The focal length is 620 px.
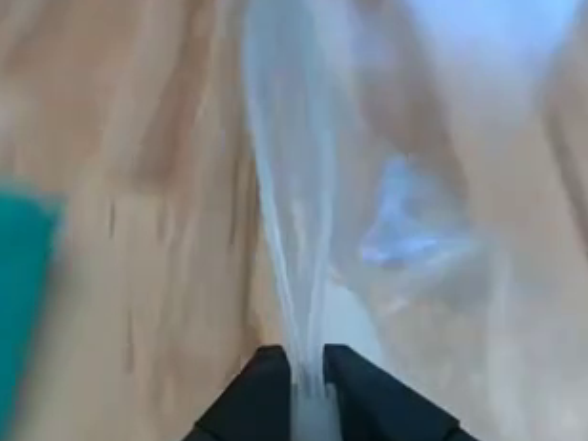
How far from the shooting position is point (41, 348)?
0.720 ft

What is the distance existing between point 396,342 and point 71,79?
0.778 feet

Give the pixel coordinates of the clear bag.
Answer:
[304,340]

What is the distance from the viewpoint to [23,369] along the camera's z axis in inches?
8.34

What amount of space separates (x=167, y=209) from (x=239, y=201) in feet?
0.11

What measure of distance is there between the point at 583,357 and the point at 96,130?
24.5cm

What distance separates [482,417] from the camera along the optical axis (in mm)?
216

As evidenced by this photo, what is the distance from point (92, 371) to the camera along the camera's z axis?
214 mm

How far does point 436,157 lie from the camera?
1.052 ft

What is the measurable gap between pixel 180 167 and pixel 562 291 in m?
0.18

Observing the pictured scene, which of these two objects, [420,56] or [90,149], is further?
[420,56]

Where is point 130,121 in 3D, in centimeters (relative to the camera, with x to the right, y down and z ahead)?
(-8.7, -5.2, 32.4)

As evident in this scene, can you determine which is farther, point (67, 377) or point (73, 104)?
point (73, 104)

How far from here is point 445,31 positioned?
1.374 ft

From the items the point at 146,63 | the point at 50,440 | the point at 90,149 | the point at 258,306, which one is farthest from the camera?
the point at 146,63

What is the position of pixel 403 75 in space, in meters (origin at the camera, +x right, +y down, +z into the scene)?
(0.063, -0.084, 0.376)

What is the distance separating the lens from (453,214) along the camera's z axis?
29.1 cm

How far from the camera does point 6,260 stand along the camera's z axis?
0.22 metres
